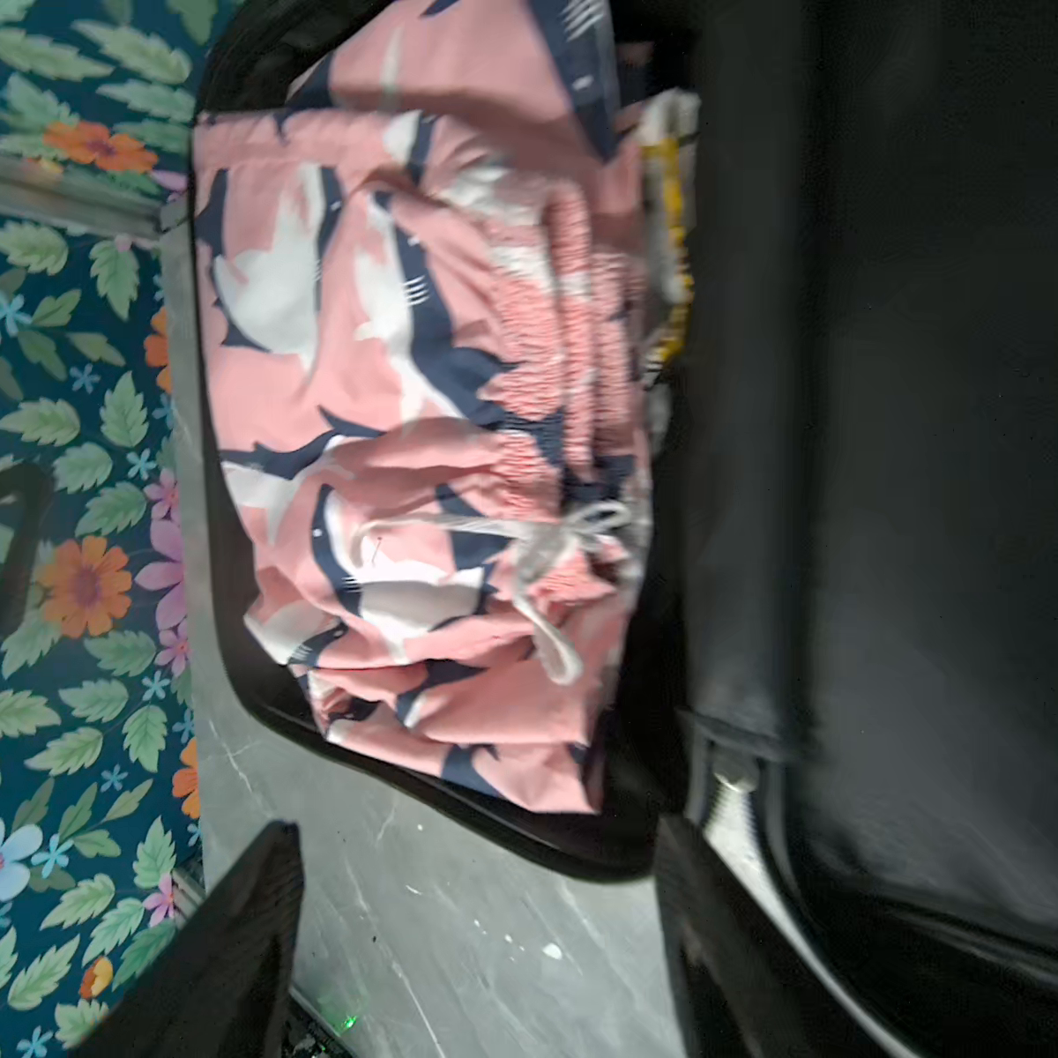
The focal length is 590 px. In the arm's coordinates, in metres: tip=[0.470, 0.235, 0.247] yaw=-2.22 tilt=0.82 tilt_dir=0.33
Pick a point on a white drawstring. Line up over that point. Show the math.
White drawstring: pixel (584, 526)
Spot straight below the gripper: (717, 670)
Offset right in the picture ≈ -0.055 m
Offset up in the picture ≈ 0.039 m
Picture right, in the arm's axes = (cos(yaw), sin(yaw)) = (cos(-2.22), sin(-2.22)) = (-0.605, -0.797)
Picture up, in the arm's axes = (-sin(yaw), cos(yaw)) = (0.797, -0.605)
Move = offset right * picture right + offset up * picture up = -0.055 * (-0.605, -0.797) + 0.039 * (0.797, -0.605) = (0.064, 0.020) m
New position = tip + move = (0.470, 0.235) + (0.064, 0.020) = (0.534, 0.255) m
Distance to move = sqrt(0.064^2 + 0.020^2) = 0.067 m
Lined up before the move (within 0.02 m)? 0.067 >= 0.02, so no
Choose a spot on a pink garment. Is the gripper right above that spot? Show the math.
Pink garment: pixel (419, 270)
Spot straight below the gripper: (717, 670)
Offset right in the picture ≈ -0.112 m
Offset up in the picture ≈ 0.135 m
Picture right, in the arm's axes = (cos(yaw), sin(yaw)) = (cos(-2.22), sin(-2.22)) = (-0.605, -0.797)
Picture up, in the arm's axes = (-sin(yaw), cos(yaw)) = (0.797, -0.605)
Move = offset right * picture right + offset up * picture up = -0.112 * (-0.605, -0.797) + 0.135 * (0.797, -0.605) = (0.175, 0.008) m
New position = tip + move = (0.470, 0.235) + (0.175, 0.008) = (0.645, 0.243) m
Distance to move = sqrt(0.175^2 + 0.008^2) = 0.175 m
Lined up (within 0.02 m)? 0.175 >= 0.02, so no
